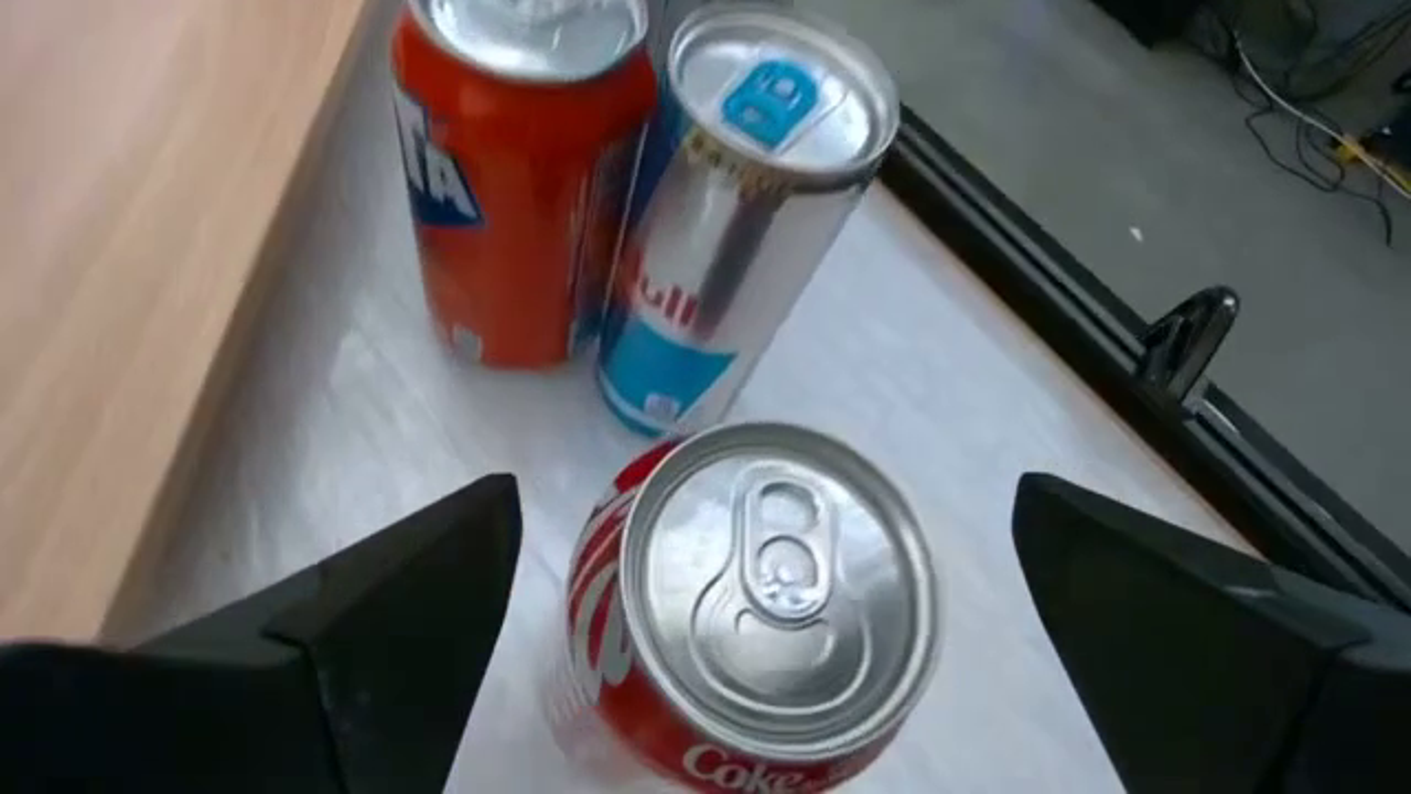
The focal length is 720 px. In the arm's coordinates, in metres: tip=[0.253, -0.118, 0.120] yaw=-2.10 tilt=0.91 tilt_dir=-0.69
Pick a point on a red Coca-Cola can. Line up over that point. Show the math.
Red Coca-Cola can: at (750, 607)
Where the gripper would land: (756, 541)
Error right in the image: about -0.001 m
Error up in the image: about -0.011 m
Image right, in the arm's axes = (cos(yaw), sin(yaw)) = (cos(-2.10), sin(-2.10)) = (-0.505, -0.863)
Image up, in the arm's axes = (-sin(yaw), cos(yaw)) = (0.863, -0.505)
Move = error right * image right + error up * image up = -0.001 * (-0.505, -0.863) + (-0.011) * (0.863, -0.505) = (-0.009, 0.006) m
Goal = tip + move = (0.253, -0.118) + (-0.009, 0.006) = (0.244, -0.112) m
Distance to move = sqrt((-0.009)^2 + 0.006^2) = 0.011 m
Lined up before moving (within 0.02 m)? 0.011 < 0.02, so yes
